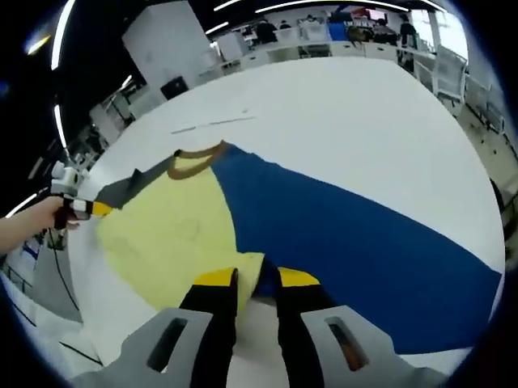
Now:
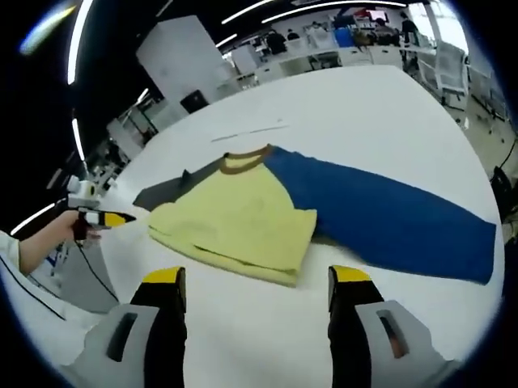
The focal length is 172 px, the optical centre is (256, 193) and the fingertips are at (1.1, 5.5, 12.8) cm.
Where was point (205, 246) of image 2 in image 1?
[138, 270]
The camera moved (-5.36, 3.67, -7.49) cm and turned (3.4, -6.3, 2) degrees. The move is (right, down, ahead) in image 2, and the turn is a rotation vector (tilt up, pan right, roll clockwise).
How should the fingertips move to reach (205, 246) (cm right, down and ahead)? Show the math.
Match in image 1: (138, 270)
Lens distortion: too large to triangulate
Estimated depth ≈ 24.8 cm
Right of the camera ≈ -7.8 cm
Down from the camera ≈ 8.2 cm
From the fingertips = (right, down, depth) − fingertips = (-7.8, 8.2, 24.8) − (1.1, 5.5, 12.8) = (-8.9, 2.7, 12.0) cm
Would closing now pinch that exact spot? no
